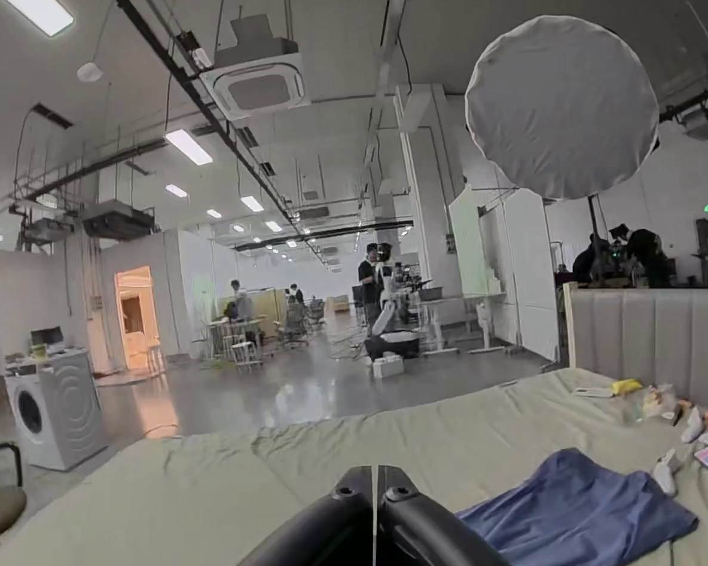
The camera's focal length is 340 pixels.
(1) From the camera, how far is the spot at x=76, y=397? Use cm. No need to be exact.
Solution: 196 centimeters
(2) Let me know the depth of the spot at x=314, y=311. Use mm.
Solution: 7357 millimeters
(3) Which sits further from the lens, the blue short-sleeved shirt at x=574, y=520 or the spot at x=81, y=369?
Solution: the spot at x=81, y=369
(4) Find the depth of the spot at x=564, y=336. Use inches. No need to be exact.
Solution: 108 inches
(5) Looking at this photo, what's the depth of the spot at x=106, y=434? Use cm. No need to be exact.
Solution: 219 centimeters
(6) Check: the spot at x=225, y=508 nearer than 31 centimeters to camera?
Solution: no
